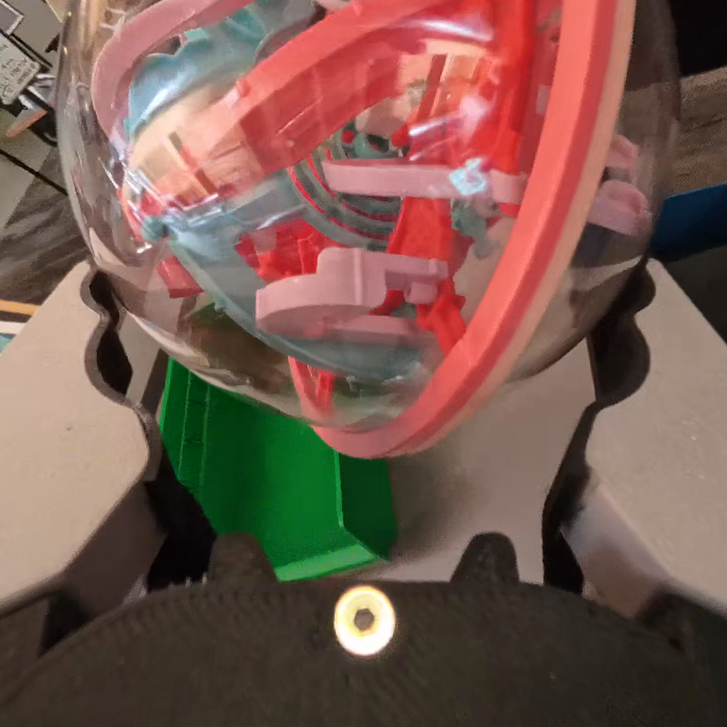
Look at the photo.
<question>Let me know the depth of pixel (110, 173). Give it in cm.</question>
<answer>Approximately 9.7 centimetres.</answer>
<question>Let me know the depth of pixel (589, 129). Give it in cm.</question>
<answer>Approximately 6.3 centimetres.</answer>
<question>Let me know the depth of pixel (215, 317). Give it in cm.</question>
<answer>Approximately 10.0 centimetres.</answer>
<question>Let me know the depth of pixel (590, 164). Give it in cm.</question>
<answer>Approximately 6.4 centimetres.</answer>
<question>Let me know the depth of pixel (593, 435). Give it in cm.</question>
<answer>Approximately 7.6 centimetres.</answer>
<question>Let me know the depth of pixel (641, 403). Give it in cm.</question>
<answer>Approximately 8.0 centimetres.</answer>
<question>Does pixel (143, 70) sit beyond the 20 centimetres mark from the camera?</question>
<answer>No</answer>
